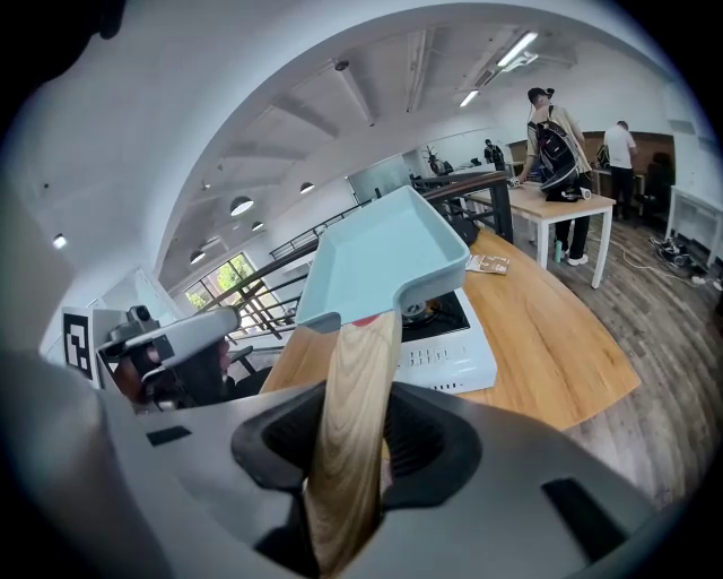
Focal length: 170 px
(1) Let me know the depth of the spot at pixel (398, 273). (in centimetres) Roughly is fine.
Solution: 16 centimetres
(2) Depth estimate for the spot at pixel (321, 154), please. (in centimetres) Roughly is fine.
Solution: 435 centimetres
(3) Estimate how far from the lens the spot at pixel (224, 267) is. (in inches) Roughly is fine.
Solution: 183 inches
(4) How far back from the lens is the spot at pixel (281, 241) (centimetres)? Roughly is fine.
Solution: 607 centimetres
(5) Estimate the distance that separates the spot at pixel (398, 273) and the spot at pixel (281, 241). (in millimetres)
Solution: 6974 millimetres
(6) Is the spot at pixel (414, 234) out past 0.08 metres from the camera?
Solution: Yep
